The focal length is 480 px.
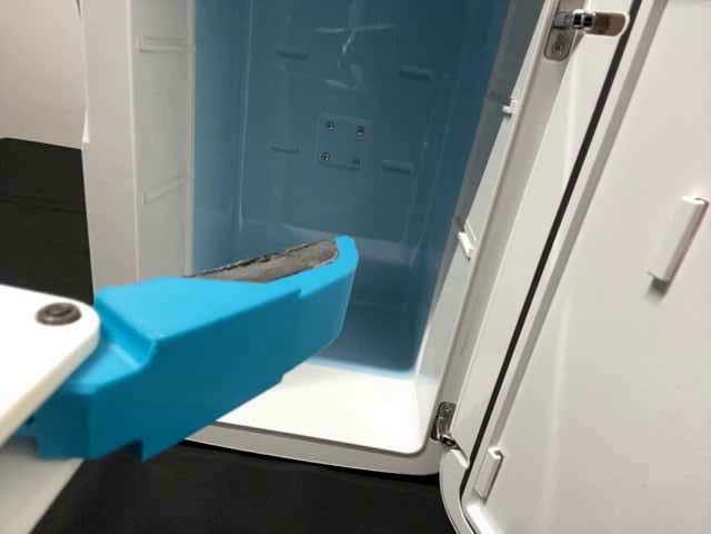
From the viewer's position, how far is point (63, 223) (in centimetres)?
63.8

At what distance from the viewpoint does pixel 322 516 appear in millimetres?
331

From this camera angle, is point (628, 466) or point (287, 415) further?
point (287, 415)

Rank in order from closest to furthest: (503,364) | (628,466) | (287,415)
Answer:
(628,466), (503,364), (287,415)

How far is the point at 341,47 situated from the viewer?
377 mm

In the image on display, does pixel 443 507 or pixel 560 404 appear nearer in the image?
pixel 560 404

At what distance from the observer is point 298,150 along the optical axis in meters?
0.416

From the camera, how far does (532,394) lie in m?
0.266

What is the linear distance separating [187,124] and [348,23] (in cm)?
14.6

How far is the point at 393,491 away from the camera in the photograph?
0.356m

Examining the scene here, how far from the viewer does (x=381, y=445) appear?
1.177 feet

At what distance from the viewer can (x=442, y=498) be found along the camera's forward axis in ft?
1.167

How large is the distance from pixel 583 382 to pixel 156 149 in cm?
26.8

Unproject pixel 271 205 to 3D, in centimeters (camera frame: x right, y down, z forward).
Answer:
(-7.1, -5.6, 43.5)

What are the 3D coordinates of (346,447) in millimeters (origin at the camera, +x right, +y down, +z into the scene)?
(-4, 133, 359)

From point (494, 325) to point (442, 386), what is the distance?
7.1 centimetres

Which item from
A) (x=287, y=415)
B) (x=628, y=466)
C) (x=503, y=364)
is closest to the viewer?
(x=628, y=466)

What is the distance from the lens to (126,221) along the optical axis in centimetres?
28.4

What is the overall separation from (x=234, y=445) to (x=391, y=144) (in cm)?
27.3

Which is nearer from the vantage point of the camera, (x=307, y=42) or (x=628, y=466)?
(x=628, y=466)

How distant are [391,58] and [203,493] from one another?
0.348 meters

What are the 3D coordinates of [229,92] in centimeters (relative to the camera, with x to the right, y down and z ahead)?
(-9.3, -13.3, 37.1)

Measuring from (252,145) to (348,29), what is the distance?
0.389ft
